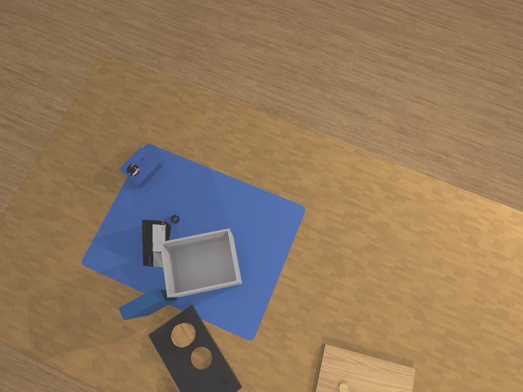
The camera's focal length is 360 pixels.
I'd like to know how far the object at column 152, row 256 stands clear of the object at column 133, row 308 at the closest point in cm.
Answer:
6
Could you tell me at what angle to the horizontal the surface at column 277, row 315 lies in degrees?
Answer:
0
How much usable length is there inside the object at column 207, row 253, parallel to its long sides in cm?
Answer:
14
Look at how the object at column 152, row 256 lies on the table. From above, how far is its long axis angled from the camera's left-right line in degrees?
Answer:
86
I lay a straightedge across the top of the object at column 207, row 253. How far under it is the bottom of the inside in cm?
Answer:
11
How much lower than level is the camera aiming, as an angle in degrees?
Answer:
75
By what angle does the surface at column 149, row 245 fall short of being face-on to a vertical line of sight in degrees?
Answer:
30
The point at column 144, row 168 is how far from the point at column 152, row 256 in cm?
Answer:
22
